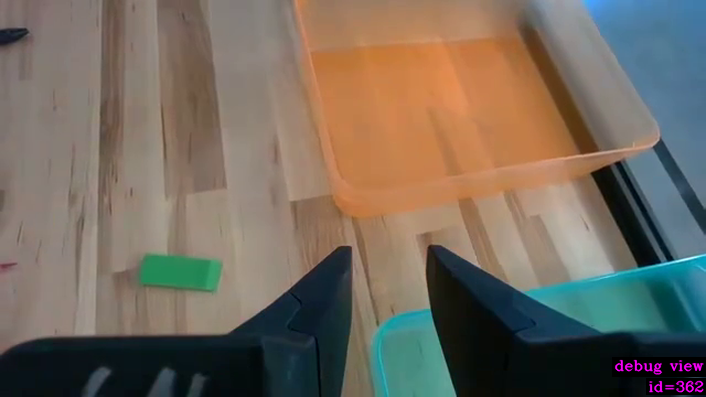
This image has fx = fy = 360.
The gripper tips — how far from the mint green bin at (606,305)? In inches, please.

Approx. 10.4 inches.

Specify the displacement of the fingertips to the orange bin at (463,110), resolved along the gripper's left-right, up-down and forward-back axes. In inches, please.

Right by 3.4 inches, up by 0.6 inches and forward by 9.9 inches.

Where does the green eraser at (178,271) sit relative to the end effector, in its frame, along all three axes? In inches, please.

Left by 5.2 inches, down by 2.9 inches and forward by 4.3 inches.

